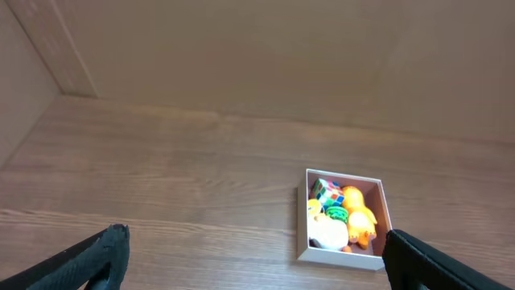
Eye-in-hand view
(1) How many inches is the orange toy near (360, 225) from the camera along each axis? The axes are x right, y down, z forward; give signed x, y, z.
Solution: (9.1, 7.2, 23.3)
